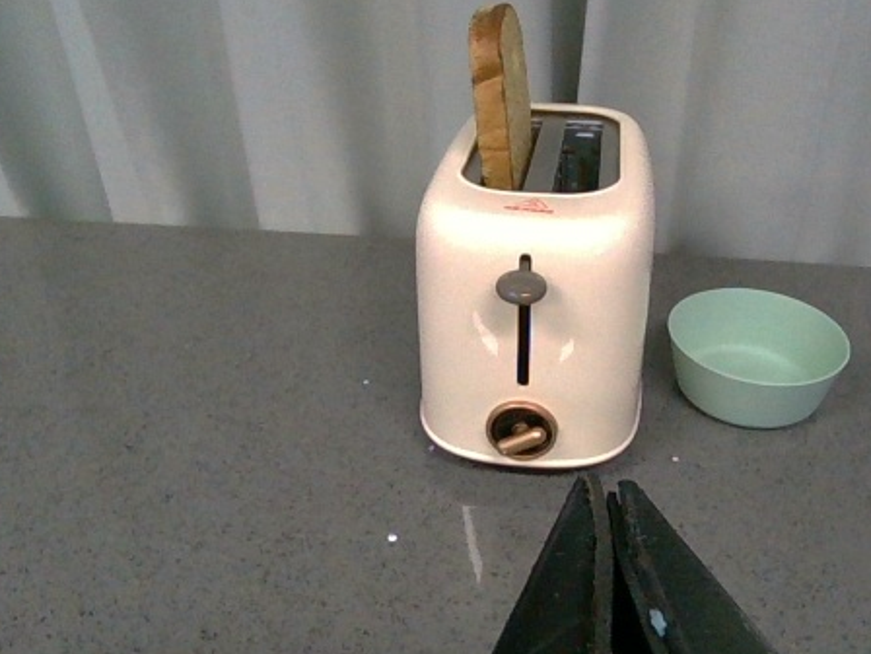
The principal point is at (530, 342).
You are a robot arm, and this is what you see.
Using the camera axes x right, y down, z forward, what are the x, y, z coordinates of the bread slice in cm?
(-1.7, -15.0, 41.1)

Using the camera axes x right, y down, z forward, what are the x, y, z coordinates of the toaster in cm?
(0.2, -3.3, 37.0)

